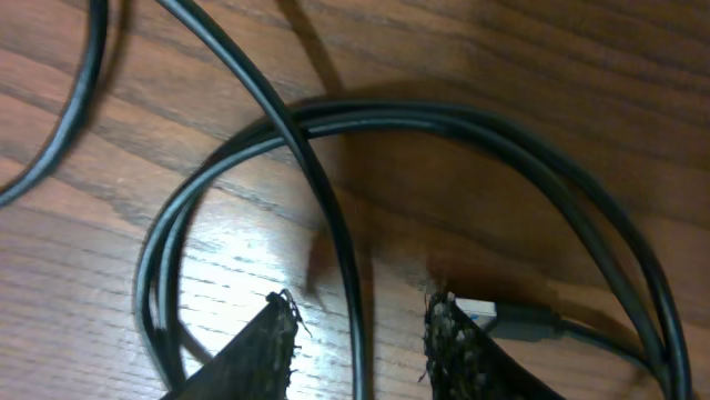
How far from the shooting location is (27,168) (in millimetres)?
104

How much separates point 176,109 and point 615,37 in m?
0.126

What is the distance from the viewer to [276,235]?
11.0 centimetres

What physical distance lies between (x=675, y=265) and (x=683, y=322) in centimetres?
2.1

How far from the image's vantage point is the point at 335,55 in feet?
0.329

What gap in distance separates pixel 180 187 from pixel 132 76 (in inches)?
1.31

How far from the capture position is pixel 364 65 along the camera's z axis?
0.331 ft

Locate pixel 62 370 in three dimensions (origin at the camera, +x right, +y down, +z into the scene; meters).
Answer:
(-0.095, 0.056, 0.117)

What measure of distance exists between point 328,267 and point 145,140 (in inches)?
2.57

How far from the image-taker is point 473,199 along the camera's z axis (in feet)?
0.356

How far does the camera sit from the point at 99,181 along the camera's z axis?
0.346 feet

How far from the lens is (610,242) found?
11.1cm

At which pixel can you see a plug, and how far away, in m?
(505,320), 0.104 m

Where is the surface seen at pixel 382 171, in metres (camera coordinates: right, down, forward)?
(0.009, -0.008, 0.107)

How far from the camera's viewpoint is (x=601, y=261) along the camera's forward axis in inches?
4.28
